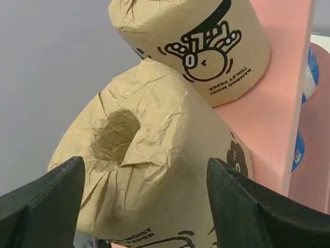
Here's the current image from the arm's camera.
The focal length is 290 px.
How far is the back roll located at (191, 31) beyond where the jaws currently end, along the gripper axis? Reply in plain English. The forward distance from the fingertips along the tool axis to the back roll located at (191, 31) is 10.6 centimetres.
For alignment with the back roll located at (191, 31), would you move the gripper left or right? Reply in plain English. Relative to the end effector, the back roll located at (191, 31) falls on the right.
